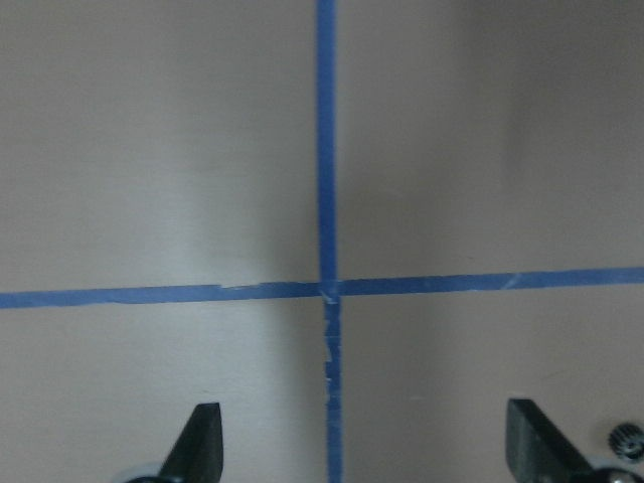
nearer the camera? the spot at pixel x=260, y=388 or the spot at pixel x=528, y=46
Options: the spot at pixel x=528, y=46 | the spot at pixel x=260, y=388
the spot at pixel x=528, y=46
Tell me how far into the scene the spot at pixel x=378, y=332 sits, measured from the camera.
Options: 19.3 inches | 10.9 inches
10.9 inches
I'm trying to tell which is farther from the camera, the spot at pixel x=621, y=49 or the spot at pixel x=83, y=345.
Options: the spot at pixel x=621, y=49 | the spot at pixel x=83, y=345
the spot at pixel x=83, y=345
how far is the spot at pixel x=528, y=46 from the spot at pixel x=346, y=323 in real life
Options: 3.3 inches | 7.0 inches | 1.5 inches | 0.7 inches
7.0 inches
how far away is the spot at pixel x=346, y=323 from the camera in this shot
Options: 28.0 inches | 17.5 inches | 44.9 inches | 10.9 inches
10.9 inches
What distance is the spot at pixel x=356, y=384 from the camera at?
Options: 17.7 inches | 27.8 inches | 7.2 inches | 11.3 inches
11.3 inches
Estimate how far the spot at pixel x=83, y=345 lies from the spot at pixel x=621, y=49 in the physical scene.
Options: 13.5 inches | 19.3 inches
13.5 inches
